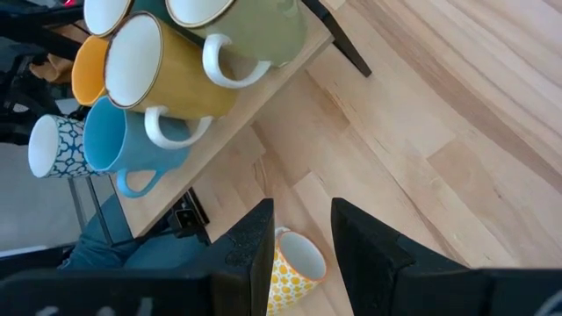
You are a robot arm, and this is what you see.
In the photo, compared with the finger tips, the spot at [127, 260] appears lower.
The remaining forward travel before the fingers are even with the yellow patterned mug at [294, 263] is 8.8 inches.
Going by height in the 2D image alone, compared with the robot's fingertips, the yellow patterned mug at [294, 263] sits lower.
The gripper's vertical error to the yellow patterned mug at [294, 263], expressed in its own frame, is 8.8 inches down.
